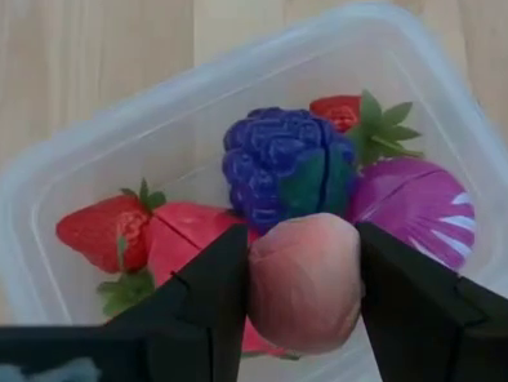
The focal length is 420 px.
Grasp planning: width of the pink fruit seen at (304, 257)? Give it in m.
About 0.024 metres
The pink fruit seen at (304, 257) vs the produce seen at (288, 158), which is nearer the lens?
The pink fruit
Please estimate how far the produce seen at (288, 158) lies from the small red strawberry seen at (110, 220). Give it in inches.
About 2.9 inches
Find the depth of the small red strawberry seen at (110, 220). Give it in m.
About 0.162 metres
